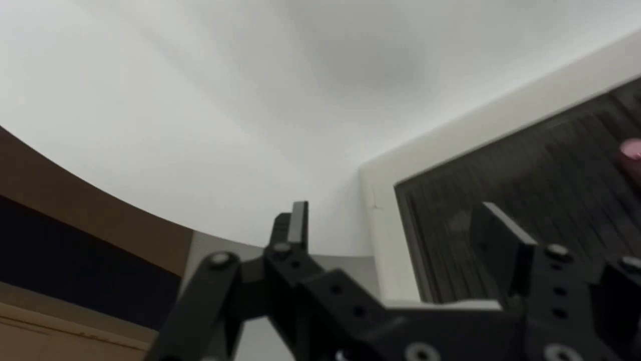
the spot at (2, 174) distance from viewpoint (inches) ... 28.8
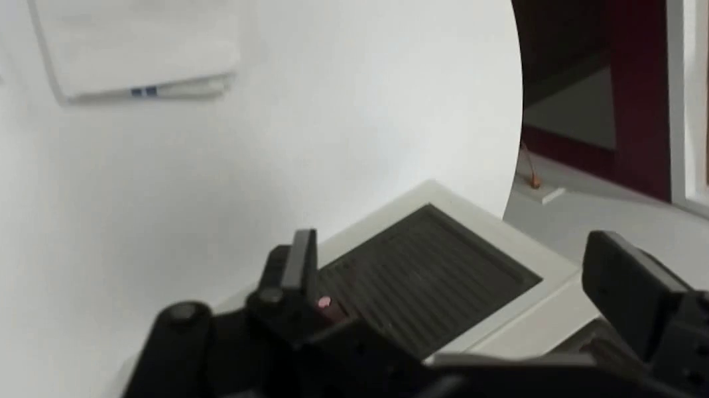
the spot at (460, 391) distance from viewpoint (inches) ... 3.1
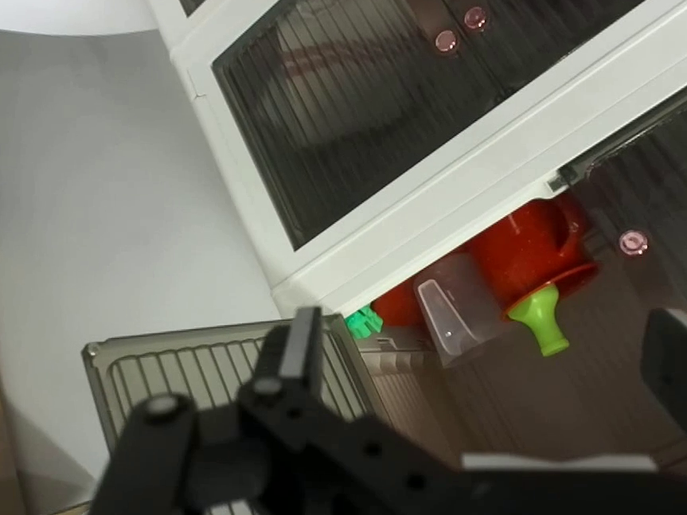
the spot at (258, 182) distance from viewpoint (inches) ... 19.2
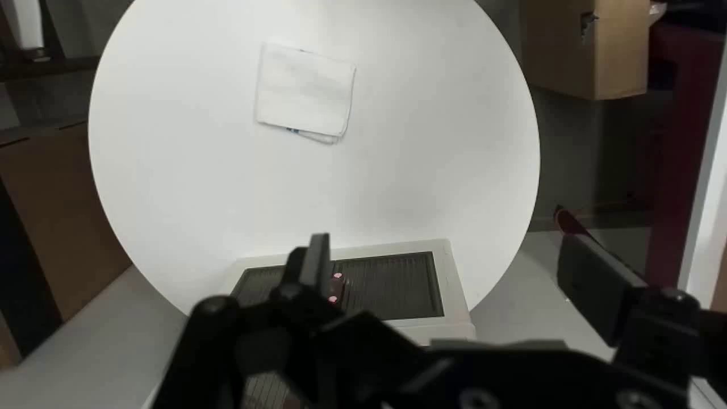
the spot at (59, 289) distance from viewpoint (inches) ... 48.1
